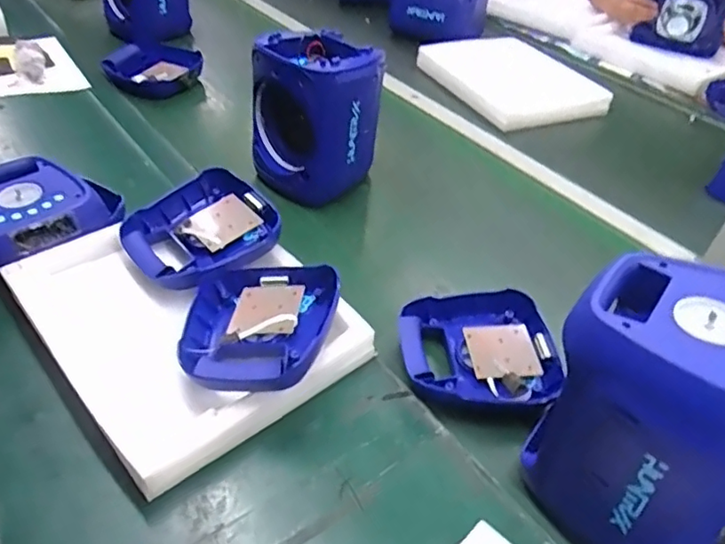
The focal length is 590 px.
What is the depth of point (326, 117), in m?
0.845
